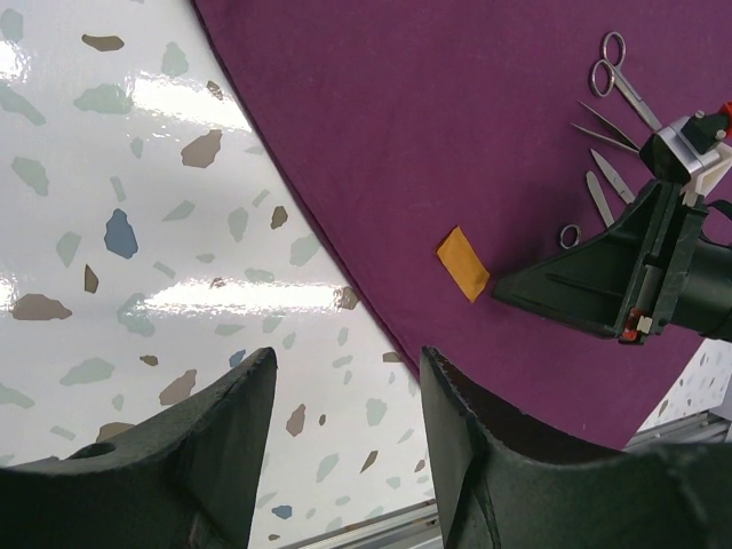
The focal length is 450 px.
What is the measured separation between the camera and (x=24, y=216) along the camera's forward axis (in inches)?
6.89

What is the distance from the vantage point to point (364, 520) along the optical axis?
12.67 inches

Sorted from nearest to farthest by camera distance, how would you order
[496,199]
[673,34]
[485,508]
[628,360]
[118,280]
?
1. [485,508]
2. [118,280]
3. [496,199]
4. [673,34]
5. [628,360]

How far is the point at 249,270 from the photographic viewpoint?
0.23 m

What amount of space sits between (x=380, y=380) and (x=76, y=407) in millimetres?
170

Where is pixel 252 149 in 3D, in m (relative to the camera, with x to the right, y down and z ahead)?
(-0.059, -0.063, 0.216)

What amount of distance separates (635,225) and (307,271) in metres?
0.21

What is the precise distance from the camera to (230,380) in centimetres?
11.2

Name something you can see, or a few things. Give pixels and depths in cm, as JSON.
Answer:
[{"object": "white speckled table", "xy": [114, 229], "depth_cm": 19.3}]

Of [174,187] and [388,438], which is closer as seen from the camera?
[174,187]

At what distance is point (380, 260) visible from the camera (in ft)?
0.88

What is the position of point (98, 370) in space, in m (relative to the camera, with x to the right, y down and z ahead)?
(-0.126, 0.042, 0.203)

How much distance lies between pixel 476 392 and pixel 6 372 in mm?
196

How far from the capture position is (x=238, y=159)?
214 mm

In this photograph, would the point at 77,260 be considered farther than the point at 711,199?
No

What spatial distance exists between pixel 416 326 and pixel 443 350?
3.4 centimetres

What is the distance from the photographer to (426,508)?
1.169 feet

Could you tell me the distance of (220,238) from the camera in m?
0.22
